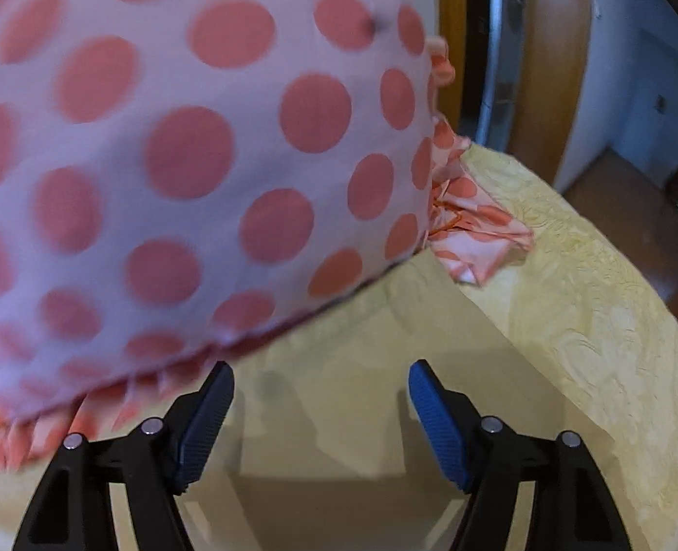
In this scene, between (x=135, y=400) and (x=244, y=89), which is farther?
(x=135, y=400)

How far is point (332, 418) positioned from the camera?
122mm

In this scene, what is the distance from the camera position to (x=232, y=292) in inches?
4.47

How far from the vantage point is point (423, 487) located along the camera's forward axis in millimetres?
98

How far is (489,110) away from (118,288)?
1.263 metres

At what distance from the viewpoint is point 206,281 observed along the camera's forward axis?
104mm

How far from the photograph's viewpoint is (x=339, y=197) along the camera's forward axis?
0.120 m

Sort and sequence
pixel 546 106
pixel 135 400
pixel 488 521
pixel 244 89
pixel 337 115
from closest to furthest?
pixel 488 521 < pixel 244 89 < pixel 337 115 < pixel 135 400 < pixel 546 106

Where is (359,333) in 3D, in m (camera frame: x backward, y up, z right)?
(-0.149, -0.029, 0.010)

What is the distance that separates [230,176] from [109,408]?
0.144 m

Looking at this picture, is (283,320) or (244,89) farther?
(283,320)

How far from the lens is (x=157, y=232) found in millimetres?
85

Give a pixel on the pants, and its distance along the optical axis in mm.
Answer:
(348,411), 124 mm

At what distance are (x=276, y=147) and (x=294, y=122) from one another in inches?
0.45

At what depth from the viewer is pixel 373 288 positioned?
0.165m

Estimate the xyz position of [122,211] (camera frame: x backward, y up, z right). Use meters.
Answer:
(-0.075, 0.021, -0.068)

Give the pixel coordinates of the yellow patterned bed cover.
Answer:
(590, 313)

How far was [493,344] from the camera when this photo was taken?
13.9cm

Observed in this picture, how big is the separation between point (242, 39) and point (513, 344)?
0.180m
